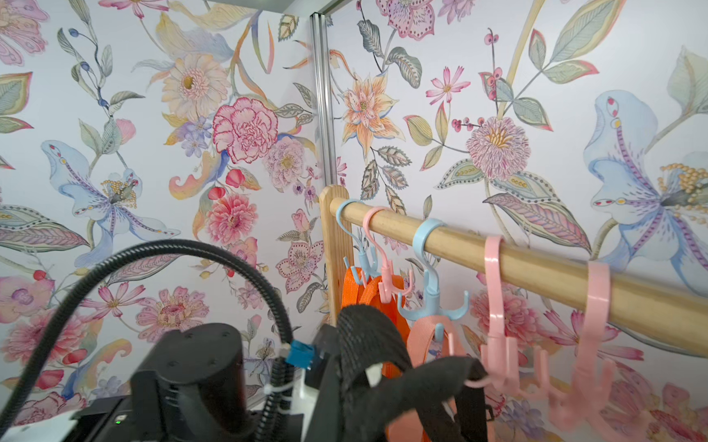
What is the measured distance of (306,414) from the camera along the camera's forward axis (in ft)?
0.710

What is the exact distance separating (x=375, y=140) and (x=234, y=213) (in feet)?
1.291

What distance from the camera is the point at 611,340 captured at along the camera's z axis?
398 millimetres

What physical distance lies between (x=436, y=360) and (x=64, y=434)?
0.952 ft

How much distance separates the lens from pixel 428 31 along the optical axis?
501 millimetres

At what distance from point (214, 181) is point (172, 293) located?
26.8cm

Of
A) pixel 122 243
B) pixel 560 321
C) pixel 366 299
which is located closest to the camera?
pixel 366 299

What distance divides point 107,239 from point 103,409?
1.540ft

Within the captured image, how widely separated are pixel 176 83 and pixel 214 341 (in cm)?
58.4

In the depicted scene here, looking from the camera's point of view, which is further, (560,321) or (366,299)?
(560,321)

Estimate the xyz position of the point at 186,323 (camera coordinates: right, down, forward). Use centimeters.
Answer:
(-42.1, 23.8, 67.4)

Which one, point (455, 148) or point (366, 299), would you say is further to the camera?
point (455, 148)

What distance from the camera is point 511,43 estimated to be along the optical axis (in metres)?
0.407

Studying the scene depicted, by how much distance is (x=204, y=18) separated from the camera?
0.575 meters

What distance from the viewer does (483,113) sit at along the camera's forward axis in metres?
0.459

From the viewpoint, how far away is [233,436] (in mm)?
182

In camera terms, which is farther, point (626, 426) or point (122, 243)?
point (122, 243)

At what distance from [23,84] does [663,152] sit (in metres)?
0.926

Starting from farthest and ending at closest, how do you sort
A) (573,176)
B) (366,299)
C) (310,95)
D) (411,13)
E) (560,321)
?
(310,95) > (411,13) > (560,321) > (573,176) > (366,299)

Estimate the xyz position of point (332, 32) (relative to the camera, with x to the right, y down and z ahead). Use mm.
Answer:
(-58, -454, 702)

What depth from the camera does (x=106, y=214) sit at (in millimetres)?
541

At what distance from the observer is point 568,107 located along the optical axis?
372 millimetres

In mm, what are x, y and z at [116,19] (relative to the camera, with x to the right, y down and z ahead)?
(-448, -355, 493)
